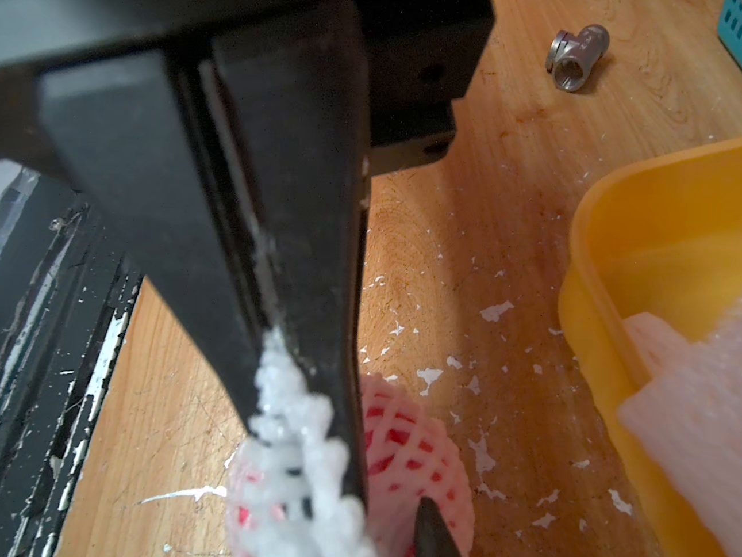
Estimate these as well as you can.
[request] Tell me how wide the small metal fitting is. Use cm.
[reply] 3.4 cm
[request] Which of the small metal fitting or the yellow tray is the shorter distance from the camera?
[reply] the yellow tray
